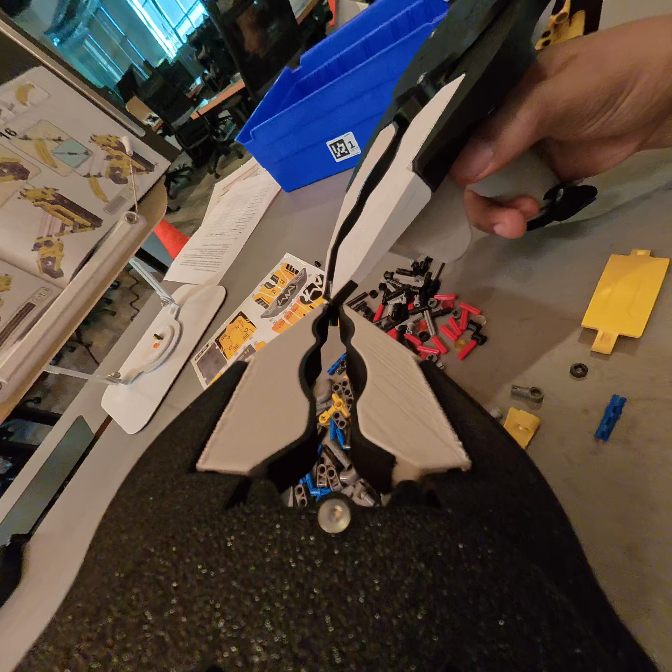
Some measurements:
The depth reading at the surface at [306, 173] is 43.1 cm.
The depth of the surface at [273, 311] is 33.1 cm.
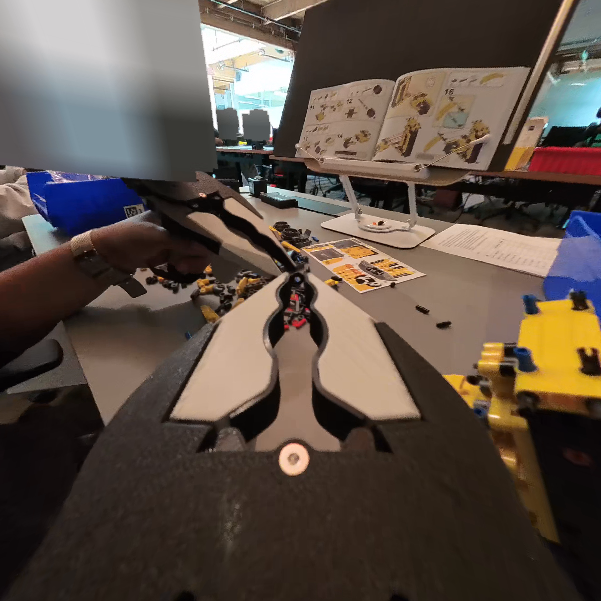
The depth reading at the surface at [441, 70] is 37.1 cm.
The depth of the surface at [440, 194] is 365.5 cm.
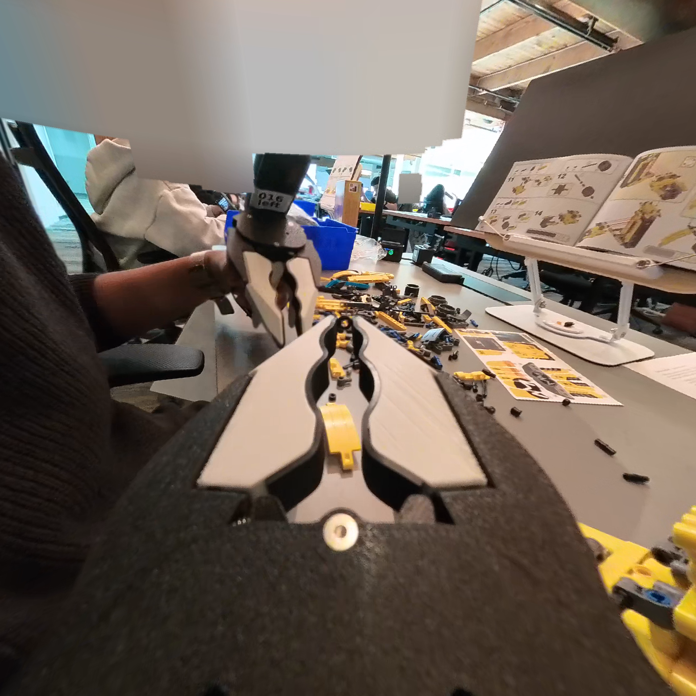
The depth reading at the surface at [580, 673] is 3.8 cm.
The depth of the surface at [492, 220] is 53.8 cm.
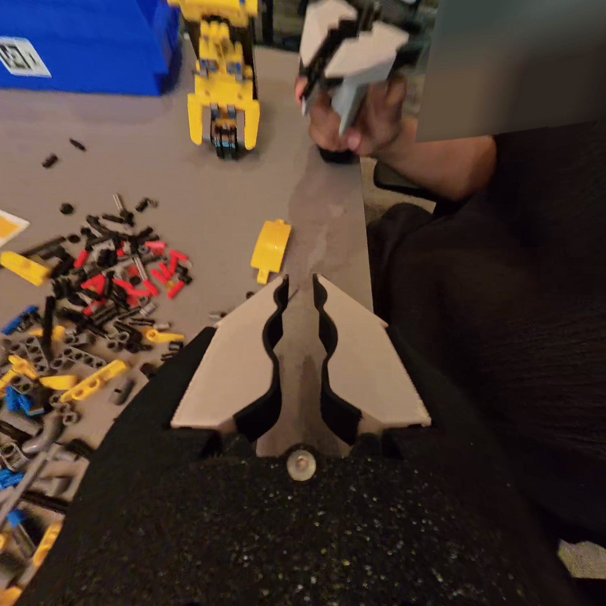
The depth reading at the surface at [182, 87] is 33.6 cm.
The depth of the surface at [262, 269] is 20.9 cm.
